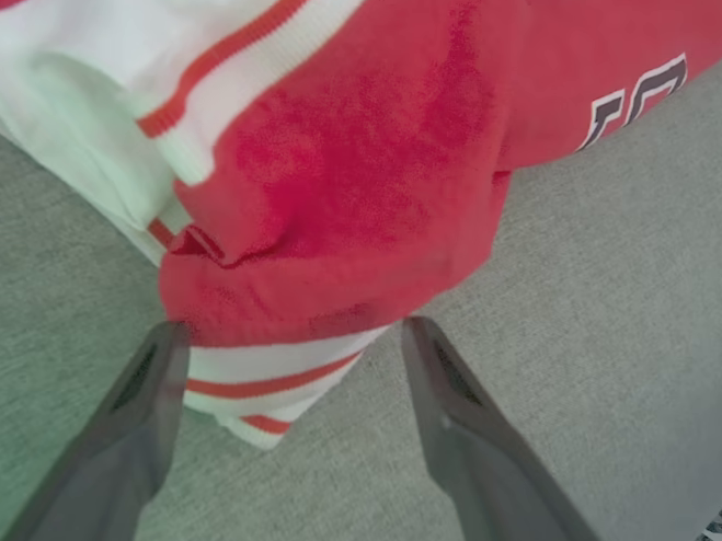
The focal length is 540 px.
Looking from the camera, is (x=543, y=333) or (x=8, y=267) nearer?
(x=8, y=267)

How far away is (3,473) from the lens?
0.394 feet

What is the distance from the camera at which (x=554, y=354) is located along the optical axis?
19.3 centimetres

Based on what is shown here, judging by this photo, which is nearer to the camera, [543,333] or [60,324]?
[60,324]

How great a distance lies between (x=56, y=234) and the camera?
0.127 m

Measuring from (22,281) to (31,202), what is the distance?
0.020 metres

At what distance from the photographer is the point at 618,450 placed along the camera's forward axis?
0.208 metres

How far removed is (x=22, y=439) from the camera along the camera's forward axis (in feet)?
0.401

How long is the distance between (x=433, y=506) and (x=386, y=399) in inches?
1.50

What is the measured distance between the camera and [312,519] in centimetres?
15.2

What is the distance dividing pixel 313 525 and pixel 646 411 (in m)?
0.137

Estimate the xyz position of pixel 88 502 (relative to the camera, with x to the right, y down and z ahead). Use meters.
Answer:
(-0.035, 0.029, 0.065)

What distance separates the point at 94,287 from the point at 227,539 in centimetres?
7.6

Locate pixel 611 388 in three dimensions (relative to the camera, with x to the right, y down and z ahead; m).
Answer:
(0.091, 0.042, 0.205)

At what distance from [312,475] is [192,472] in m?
0.034

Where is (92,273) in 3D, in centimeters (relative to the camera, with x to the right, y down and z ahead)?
(-6.9, 0.1, 13.0)

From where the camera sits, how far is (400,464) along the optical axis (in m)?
0.165

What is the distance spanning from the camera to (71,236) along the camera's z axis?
129mm

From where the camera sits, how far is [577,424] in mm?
198

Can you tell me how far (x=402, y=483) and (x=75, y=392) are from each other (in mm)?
98
